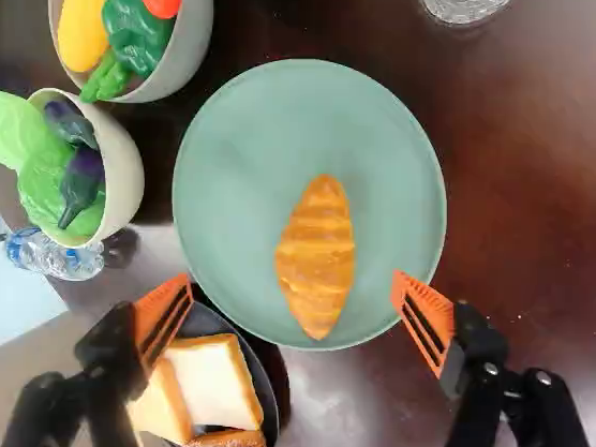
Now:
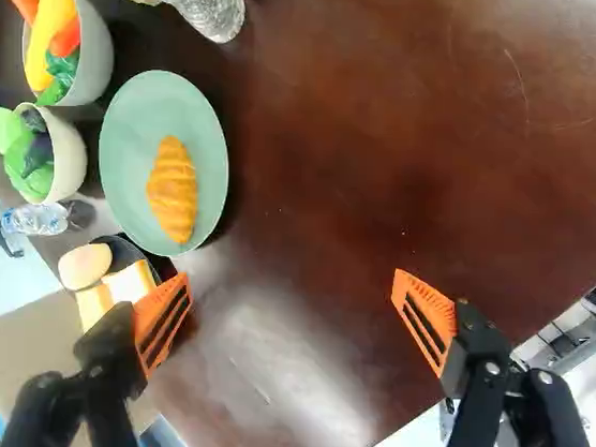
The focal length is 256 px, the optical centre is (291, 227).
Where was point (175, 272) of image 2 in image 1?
[280, 364]
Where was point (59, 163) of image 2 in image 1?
[112, 193]
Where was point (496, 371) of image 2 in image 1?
on the gripper
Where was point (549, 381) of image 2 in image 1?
on the gripper
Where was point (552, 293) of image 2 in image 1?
out of view
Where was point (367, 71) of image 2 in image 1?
out of view
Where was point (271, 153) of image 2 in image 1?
[523, 232]
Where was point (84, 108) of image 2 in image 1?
[139, 101]
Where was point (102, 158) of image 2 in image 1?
[178, 186]
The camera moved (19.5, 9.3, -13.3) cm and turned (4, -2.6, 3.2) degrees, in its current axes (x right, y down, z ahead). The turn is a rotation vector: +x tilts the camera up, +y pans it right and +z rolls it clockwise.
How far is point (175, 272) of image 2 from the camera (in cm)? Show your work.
In image 1: (280, 364)
Lens distortion: small
With the camera's turn undone = (280, 364) rotated by (-4, 2.6, -3.2) degrees = (300, 388)
Disparity in x = 300 - 175 = 125 px
Pixels from centre = 300 - 291 = 9 px
Depth = (focal length * move right - pixels from centre * move ahead) / disparity = (256 * 19.5 - 9 * (-13.3)) / 125 = (4992 - (-119.7)) / 125 = 5111.7 / 125 = 40.9 cm
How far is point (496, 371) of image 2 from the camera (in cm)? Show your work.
In image 1: it moves with the camera, so can't triangulate
Depth by eye: about 10.0 cm
